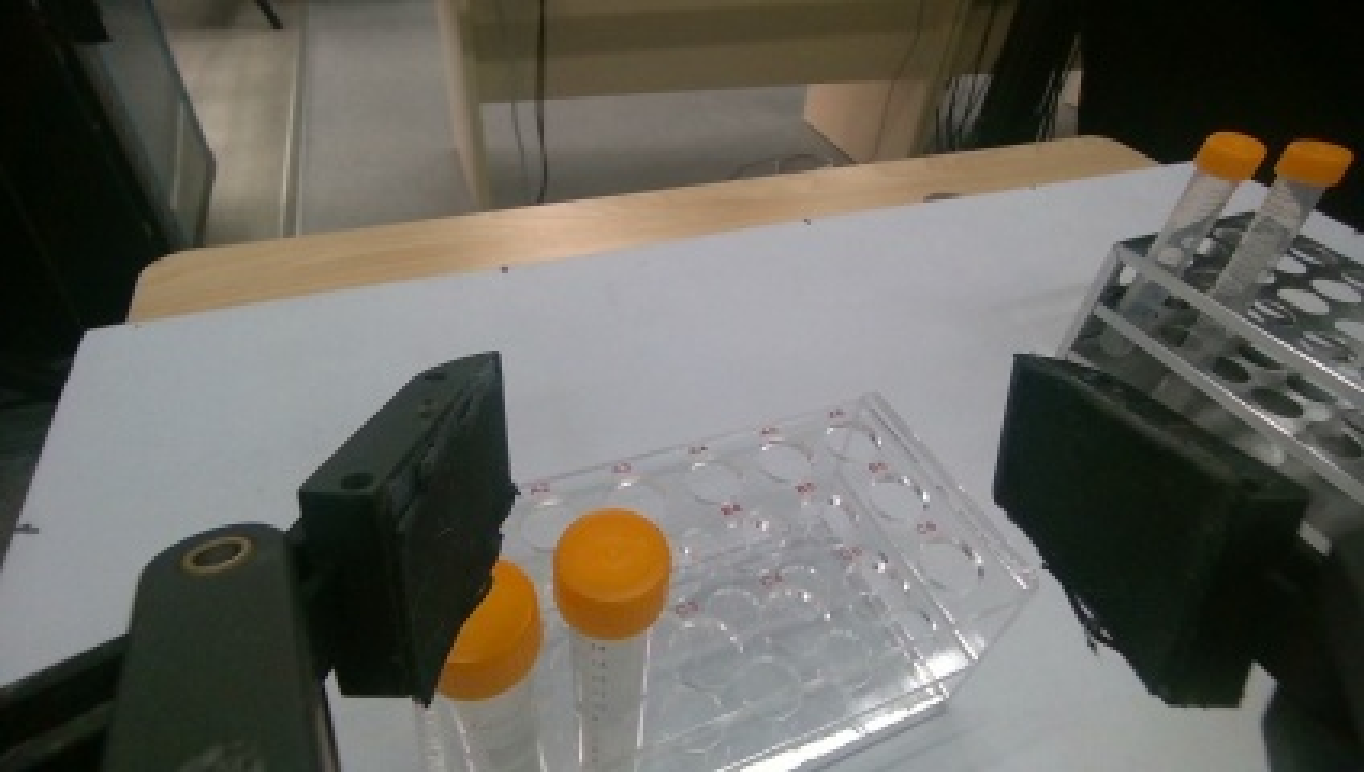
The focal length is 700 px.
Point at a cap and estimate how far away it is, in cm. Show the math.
Pixel: (612, 554)
Edge pixels: (612, 509), (612, 638)
Size in pixels = 638 - 509 = 129 px
Actual size: about 2.2 cm
Distance from the camera = focal length * actual size / size in pixels = 700 * 2.2 / 129 = 11.9 cm
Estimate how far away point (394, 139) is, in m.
2.119
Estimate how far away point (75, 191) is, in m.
1.087
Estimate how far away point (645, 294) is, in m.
0.390
